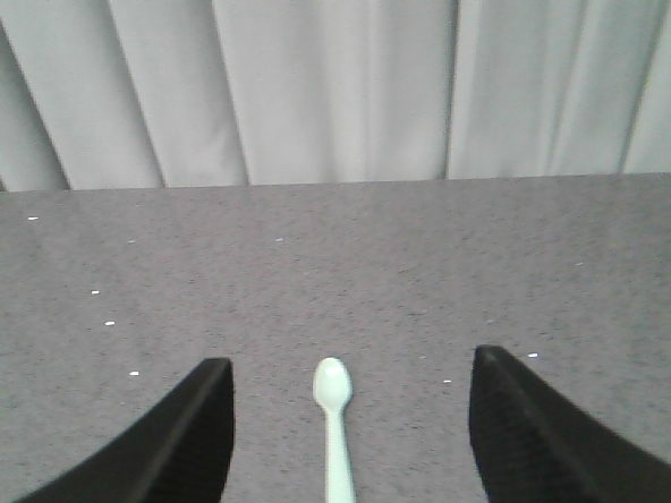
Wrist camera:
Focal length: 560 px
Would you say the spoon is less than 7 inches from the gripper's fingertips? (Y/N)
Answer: N
